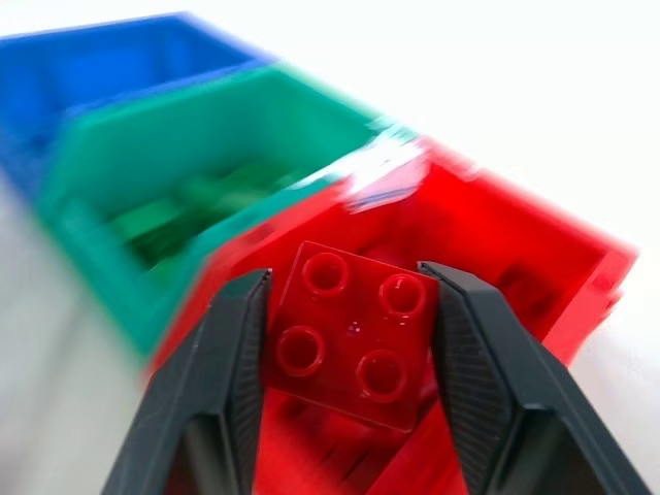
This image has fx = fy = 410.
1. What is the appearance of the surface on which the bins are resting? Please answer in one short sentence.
The bins are resting on a plain, whitish surface.
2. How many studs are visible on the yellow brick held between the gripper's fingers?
Four, but the brick is red.
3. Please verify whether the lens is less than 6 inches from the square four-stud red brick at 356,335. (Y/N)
Y.
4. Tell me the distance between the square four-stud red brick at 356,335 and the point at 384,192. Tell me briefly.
~4.8 inches
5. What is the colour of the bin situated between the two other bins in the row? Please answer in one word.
Green
